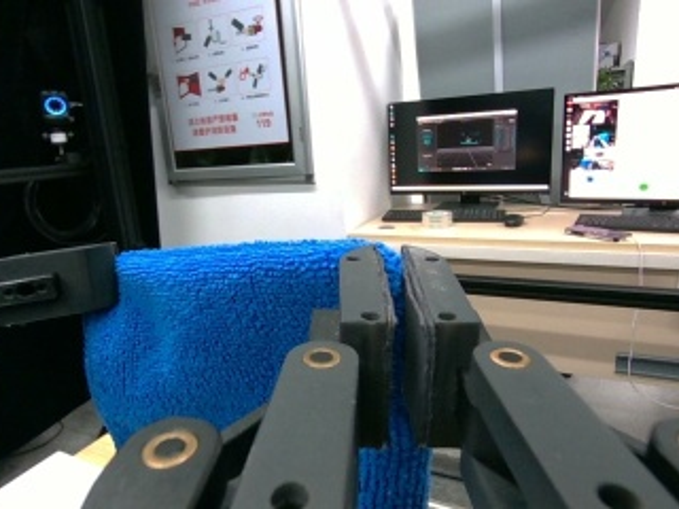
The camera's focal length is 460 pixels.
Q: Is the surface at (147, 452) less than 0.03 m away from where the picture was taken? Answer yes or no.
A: no
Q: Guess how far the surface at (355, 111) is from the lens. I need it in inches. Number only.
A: 63.2
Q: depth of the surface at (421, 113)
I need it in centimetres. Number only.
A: 176.2
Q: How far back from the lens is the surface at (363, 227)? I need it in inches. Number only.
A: 63.6
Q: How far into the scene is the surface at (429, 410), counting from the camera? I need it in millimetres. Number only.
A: 82
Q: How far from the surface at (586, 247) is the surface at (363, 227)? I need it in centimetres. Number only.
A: 70.5
